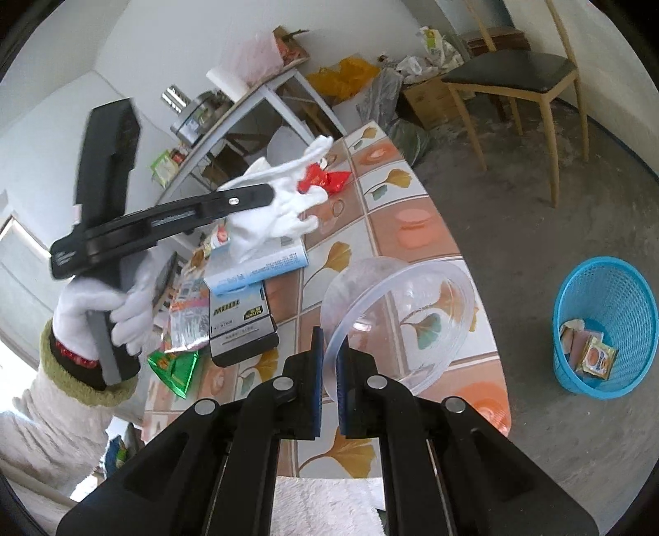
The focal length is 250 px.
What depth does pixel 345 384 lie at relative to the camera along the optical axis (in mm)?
81

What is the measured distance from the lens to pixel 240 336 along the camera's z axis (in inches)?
9.87

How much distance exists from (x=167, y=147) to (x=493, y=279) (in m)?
2.93

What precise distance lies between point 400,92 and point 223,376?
1481 millimetres

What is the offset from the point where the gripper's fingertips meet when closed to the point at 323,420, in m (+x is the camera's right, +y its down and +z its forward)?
(-0.003, 0.080, 0.047)

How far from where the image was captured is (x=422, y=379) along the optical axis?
0.489 ft

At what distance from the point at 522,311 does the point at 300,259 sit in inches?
22.95

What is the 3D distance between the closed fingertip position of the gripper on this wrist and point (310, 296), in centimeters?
14.7

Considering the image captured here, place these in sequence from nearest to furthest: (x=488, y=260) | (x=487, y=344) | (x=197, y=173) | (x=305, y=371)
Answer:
1. (x=305, y=371)
2. (x=487, y=344)
3. (x=488, y=260)
4. (x=197, y=173)

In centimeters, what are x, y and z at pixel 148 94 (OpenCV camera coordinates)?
(-185.4, -185.6, 164.2)

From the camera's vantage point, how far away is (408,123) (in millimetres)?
1083

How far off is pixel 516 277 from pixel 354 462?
2.187 ft

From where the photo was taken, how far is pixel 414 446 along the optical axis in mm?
50

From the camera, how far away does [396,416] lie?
0.203 ft

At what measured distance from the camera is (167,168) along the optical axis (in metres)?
1.19

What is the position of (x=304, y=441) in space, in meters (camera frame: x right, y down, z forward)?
(-0.017, 0.137, 0.172)

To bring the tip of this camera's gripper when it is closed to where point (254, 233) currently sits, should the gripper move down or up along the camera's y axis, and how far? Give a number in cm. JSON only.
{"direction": "up", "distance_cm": 7.0}

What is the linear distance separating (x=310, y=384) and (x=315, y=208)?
0.34 metres

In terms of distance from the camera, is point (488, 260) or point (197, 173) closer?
point (488, 260)

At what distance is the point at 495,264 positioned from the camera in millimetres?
622

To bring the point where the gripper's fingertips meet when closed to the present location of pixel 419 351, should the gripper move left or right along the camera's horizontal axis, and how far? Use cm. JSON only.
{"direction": "right", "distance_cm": 6.4}

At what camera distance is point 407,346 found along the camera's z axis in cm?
17.0

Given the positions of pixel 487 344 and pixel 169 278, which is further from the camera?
pixel 169 278

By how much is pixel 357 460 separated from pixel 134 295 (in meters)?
0.20

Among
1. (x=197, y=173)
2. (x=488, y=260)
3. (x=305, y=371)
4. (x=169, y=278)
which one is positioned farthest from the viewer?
(x=197, y=173)

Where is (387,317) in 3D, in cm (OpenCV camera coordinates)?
(4.8, 3.5, 19.2)

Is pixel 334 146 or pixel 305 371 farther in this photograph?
pixel 334 146
